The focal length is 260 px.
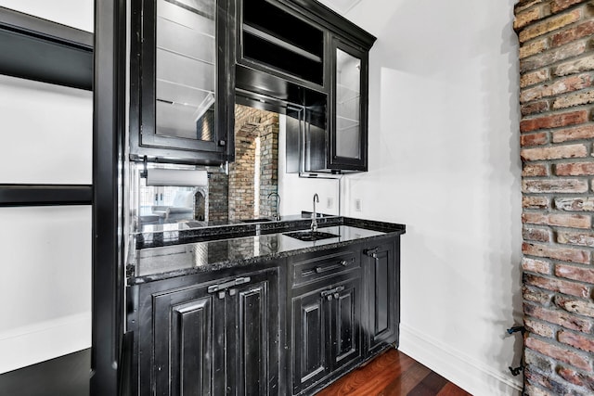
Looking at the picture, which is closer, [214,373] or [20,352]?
[20,352]

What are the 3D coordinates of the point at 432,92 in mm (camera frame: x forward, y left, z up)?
(2002, -1033, 809)

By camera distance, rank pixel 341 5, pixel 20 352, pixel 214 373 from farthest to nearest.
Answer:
pixel 341 5
pixel 214 373
pixel 20 352

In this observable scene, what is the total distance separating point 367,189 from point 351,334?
1.25 m

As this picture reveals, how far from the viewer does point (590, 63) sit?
121cm

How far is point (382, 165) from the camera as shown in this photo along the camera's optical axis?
234cm

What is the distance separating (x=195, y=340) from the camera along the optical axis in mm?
1207

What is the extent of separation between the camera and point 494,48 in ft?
5.43

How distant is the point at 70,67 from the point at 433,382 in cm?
252

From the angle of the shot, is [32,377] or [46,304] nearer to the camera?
[32,377]

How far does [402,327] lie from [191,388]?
1.71m

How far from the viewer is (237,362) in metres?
1.32

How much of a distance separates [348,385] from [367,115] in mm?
2174

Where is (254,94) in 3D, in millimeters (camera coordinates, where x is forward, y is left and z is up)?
(2082, 336, 827)

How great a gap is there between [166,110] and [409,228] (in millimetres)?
1940

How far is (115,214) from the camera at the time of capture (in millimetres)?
436

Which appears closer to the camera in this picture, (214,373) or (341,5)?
(214,373)

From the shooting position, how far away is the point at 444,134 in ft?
6.30

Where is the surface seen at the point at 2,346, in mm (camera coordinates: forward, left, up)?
(794, 894, -450)

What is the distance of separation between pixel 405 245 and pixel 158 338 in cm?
187

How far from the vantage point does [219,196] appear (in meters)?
1.95

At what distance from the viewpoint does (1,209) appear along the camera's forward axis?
82cm

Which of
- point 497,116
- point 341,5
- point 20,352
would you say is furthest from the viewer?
point 341,5
